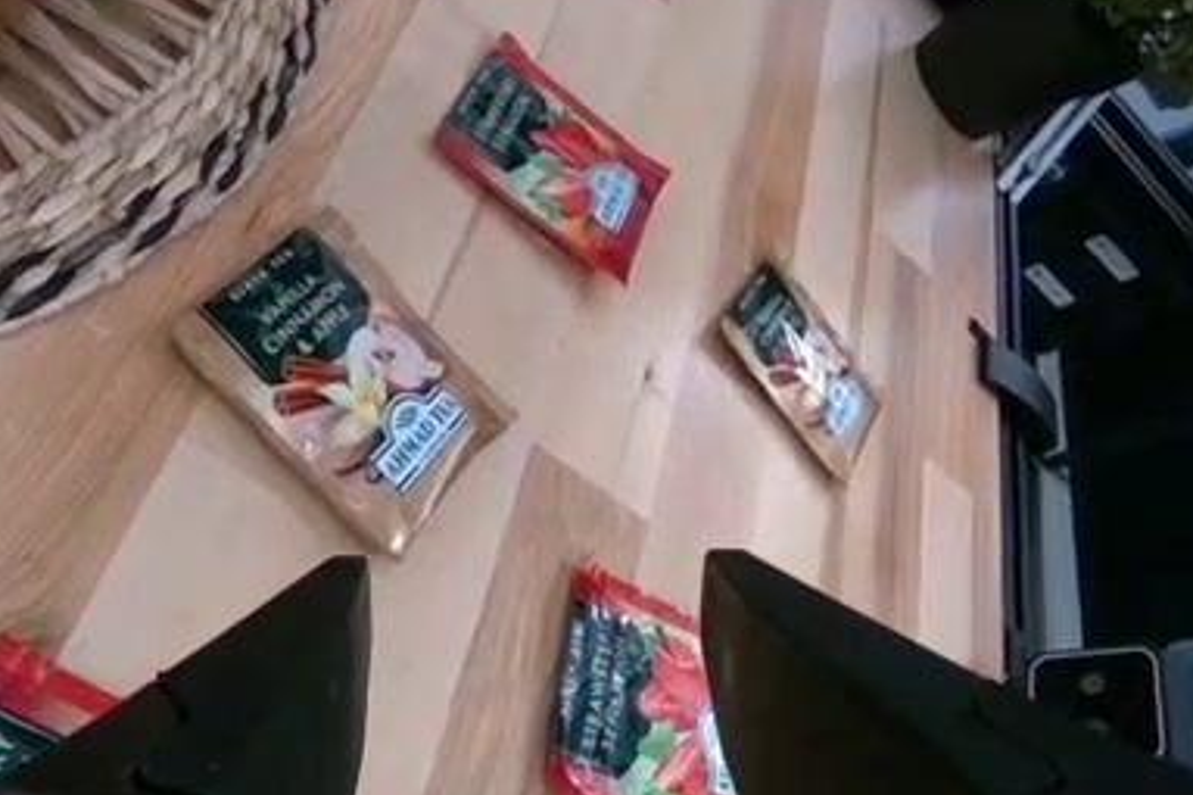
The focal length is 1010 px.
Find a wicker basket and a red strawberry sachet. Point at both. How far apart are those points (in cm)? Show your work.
Wicker basket: pixel (104, 126), depth ≈ 23.6 cm
Red strawberry sachet: pixel (524, 138), depth ≈ 32.5 cm
Offset across the image ≈ 10.7 cm
Depth offset = 32.5 − 23.6 = 8.9 cm
Distance = √(offset across the image² + depth offset²) = √(10.7² + 8.9²) = 13.9 cm
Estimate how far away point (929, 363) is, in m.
0.439
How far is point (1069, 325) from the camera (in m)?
0.741
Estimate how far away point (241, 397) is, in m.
0.235
